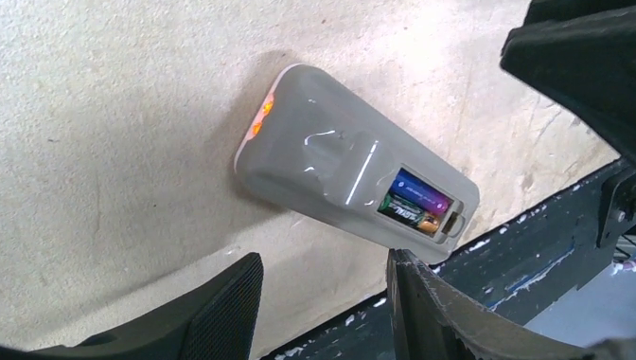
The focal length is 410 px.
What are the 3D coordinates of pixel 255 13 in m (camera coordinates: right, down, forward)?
(-0.020, -0.054, 0.136)

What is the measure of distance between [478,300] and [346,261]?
0.433ft

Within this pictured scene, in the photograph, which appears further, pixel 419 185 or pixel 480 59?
pixel 480 59

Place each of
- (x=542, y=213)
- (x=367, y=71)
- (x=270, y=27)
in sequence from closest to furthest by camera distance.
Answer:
(x=270, y=27)
(x=367, y=71)
(x=542, y=213)

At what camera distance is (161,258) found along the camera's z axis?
149 mm

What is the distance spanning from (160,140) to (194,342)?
7.7 centimetres

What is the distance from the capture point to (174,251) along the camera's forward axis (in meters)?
0.151

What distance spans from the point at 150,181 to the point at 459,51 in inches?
5.75

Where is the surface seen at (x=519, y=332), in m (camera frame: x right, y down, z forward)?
(0.038, 0.029, 0.073)

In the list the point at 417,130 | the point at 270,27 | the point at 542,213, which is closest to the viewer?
the point at 270,27

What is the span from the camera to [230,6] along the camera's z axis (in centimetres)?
13.2

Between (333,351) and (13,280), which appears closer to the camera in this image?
(13,280)

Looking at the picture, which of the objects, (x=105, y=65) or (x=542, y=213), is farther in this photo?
(x=542, y=213)

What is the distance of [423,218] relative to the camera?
187mm

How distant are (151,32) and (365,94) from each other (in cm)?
8.3

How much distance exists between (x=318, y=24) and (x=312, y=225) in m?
0.082

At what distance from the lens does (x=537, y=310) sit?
1.074 ft

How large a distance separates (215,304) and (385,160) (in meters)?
0.091

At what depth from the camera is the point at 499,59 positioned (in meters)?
0.205

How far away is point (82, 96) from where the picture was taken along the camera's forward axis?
0.120 meters

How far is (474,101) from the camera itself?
0.207 meters

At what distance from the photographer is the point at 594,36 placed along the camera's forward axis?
0.329 ft

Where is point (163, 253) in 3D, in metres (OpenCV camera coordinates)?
(-0.055, 0.026, 0.149)
